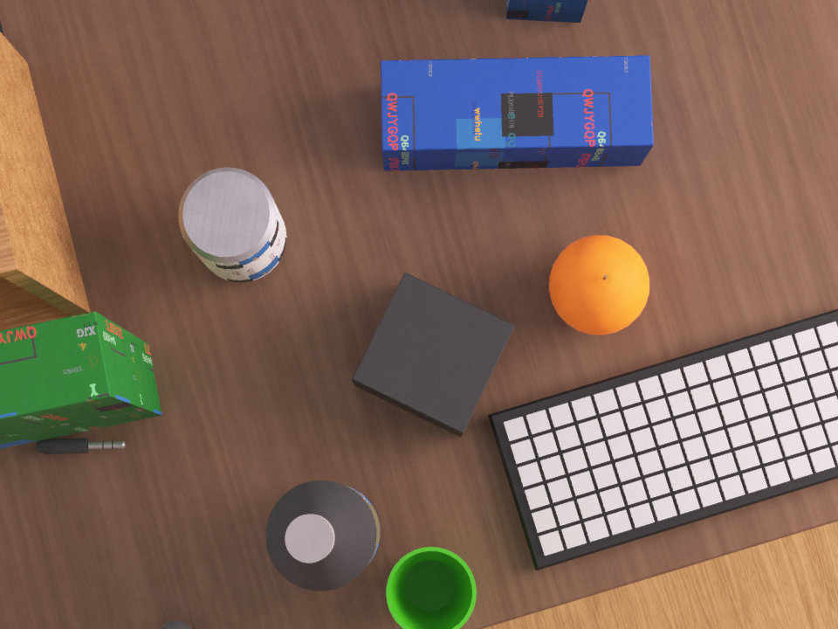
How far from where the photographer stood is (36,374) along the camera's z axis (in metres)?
1.071

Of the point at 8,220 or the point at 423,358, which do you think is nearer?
the point at 8,220

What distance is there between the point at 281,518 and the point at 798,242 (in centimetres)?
51.0

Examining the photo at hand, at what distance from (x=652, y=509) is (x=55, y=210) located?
53.5 centimetres

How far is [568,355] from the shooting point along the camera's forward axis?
129.2cm

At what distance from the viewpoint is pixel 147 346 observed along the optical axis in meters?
1.280

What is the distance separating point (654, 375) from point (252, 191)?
1.168ft

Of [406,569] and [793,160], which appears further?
[793,160]

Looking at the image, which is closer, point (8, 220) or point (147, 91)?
point (8, 220)

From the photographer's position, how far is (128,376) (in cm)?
115.9

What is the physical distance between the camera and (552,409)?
1.269 m

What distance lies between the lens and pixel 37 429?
46.76 inches

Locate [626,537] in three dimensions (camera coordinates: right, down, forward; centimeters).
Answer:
(16.6, 17.8, 126.0)

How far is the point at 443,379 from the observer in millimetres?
1225

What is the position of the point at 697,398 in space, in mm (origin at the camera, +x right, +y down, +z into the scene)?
(224, 68, 1270)

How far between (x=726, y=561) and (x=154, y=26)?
98.4 centimetres

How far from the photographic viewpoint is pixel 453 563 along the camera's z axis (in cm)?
120.4
